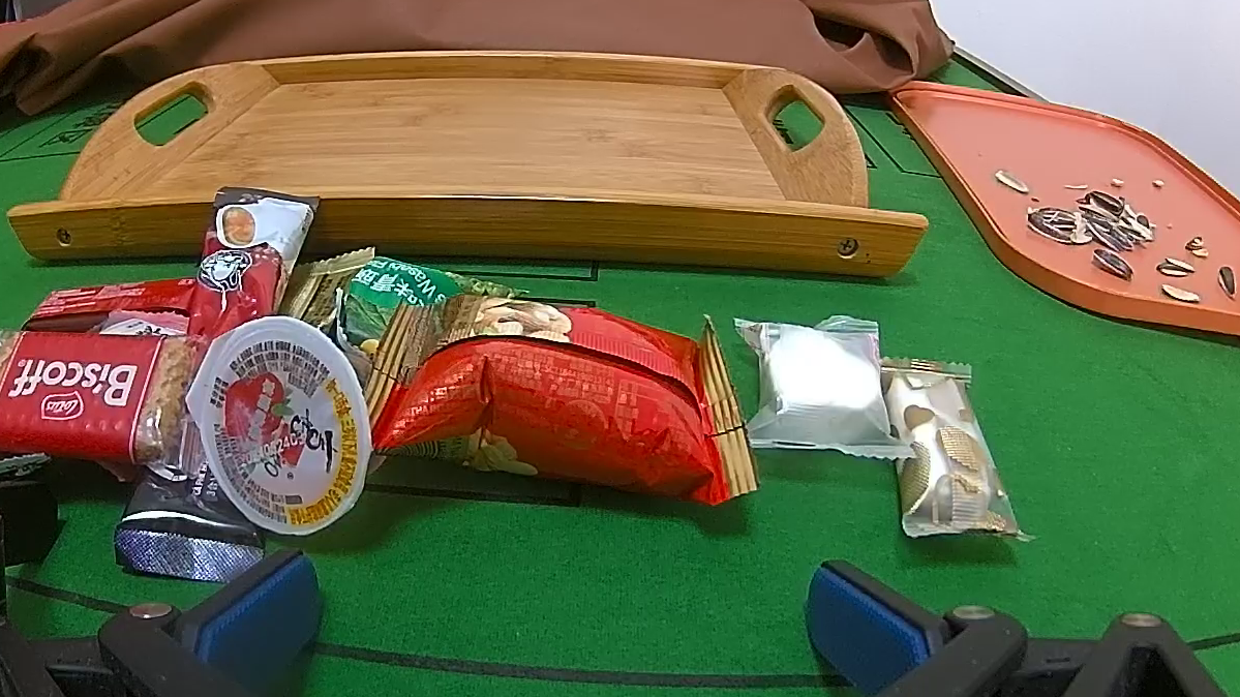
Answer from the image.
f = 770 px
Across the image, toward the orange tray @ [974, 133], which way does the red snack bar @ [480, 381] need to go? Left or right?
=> right
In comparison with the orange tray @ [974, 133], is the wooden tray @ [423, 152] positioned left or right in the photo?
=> left
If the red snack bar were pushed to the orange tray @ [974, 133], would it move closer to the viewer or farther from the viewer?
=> farther
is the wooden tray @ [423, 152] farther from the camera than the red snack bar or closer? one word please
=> farther
